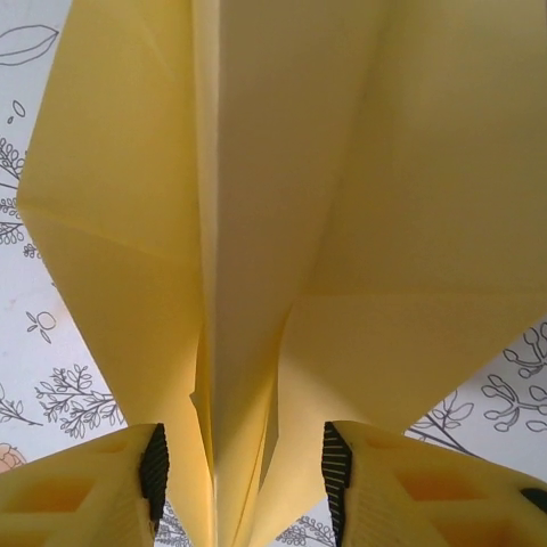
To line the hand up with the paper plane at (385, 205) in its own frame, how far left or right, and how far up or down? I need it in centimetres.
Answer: right 3.3 centimeters; up 4.2 centimeters
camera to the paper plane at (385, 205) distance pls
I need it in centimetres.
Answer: 10.4 centimeters
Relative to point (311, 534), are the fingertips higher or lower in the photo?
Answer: higher
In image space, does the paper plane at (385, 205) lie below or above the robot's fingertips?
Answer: above
